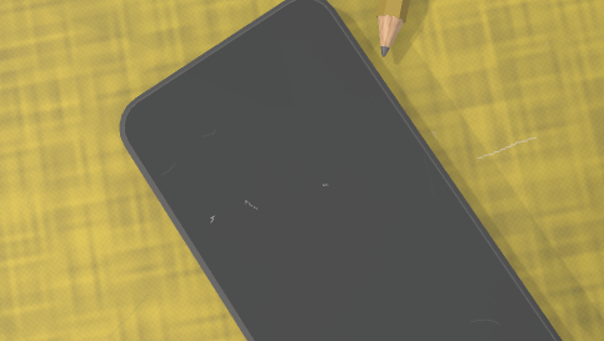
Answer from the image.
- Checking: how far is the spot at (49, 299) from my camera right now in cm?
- The spot at (49, 299) sits about 21.5 cm away.
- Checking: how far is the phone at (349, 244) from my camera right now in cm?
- The phone at (349, 244) sits about 20.3 cm away.
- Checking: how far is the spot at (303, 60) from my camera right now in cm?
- The spot at (303, 60) sits about 20.7 cm away.
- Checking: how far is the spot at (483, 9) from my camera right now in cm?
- The spot at (483, 9) sits about 21.4 cm away.
